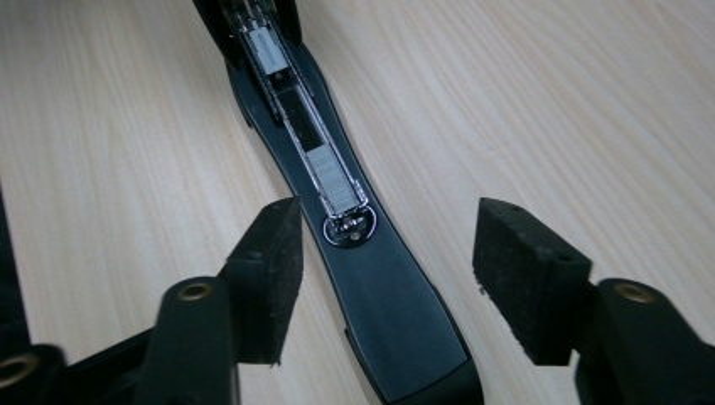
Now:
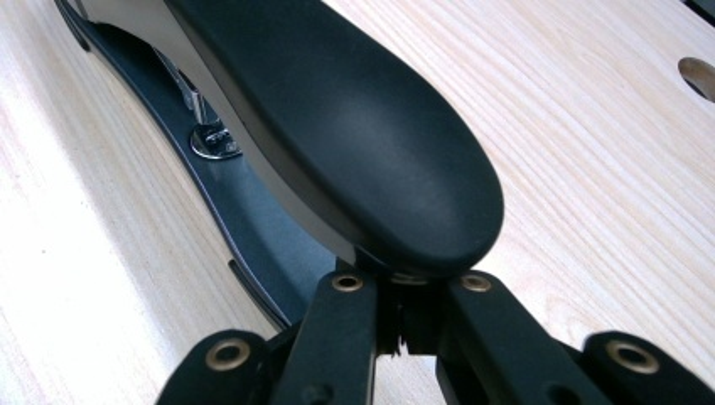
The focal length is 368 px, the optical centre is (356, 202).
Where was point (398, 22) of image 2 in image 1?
[526, 86]
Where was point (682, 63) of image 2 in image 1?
out of view
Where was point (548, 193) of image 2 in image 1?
hidden
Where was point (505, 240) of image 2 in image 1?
hidden
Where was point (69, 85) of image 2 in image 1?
[238, 159]
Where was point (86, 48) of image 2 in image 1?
[250, 125]
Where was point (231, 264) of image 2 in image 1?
[346, 331]
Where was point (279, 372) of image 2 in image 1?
on the gripper
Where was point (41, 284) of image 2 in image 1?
hidden
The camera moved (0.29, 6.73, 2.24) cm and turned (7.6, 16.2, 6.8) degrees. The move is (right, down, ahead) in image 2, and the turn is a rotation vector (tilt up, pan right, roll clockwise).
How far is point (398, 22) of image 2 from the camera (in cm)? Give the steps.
Match in image 1: (526, 86)
Lens distortion: small
With the camera's turn undone = (526, 86) rotated by (-7.6, -16.2, -6.8) degrees = (398, 133)
Disparity in y = 133 - 22 = 111 px
Pixels from centre = 133 - 202 = -69 px
Depth = (focal length * move down - pixels from centre * move ahead) / disparity = (368 * 6.73 - (-69) * 2.24) / 111 = (2476.64 - (-154.56)) / 111 = 2631.2 / 111 = 23.7 cm
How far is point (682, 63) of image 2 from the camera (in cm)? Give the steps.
Match in image 1: out of view, so can't triangulate
Depth by eye: about 28.7 cm
